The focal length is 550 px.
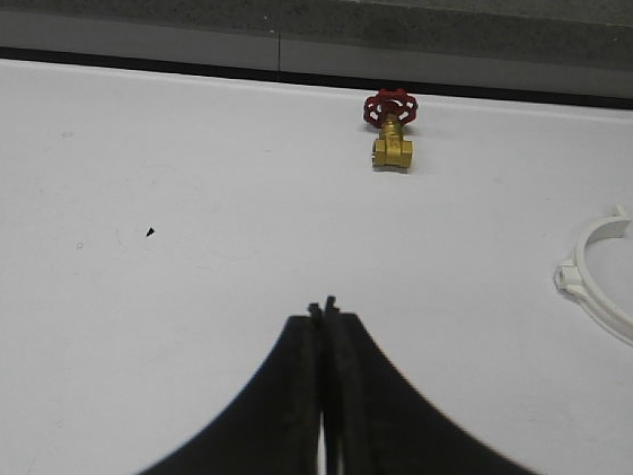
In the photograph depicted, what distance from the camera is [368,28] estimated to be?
53.9 centimetres

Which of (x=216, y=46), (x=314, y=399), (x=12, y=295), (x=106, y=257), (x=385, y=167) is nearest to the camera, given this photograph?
(x=314, y=399)

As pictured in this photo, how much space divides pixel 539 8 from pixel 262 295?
0.386 m

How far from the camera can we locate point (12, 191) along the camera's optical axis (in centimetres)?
45.4

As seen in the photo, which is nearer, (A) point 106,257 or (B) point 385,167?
(A) point 106,257

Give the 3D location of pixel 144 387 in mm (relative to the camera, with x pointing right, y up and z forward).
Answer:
(-107, -93, 349)

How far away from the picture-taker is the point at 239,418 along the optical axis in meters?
0.079

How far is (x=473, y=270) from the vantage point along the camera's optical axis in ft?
1.418

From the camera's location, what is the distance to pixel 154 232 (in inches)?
17.14

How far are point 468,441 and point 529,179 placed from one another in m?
0.478

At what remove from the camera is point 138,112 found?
0.537 m

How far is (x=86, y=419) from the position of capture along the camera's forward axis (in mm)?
333

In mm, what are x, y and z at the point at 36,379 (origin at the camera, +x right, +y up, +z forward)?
(-173, -88, 347)

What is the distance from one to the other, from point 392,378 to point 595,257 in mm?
415

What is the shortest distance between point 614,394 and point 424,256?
0.157 meters

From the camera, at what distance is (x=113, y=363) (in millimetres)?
358

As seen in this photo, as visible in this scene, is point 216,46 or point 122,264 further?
point 216,46

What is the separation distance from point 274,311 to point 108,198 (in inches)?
6.94

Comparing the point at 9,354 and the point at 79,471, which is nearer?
the point at 79,471

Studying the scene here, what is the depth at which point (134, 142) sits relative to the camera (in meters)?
0.506

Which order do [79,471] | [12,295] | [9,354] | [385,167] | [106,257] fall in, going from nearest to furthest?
[79,471] → [9,354] → [12,295] → [106,257] → [385,167]

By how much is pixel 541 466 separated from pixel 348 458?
1.008 ft

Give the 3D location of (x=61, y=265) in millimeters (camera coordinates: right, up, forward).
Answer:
(-185, -20, 407)
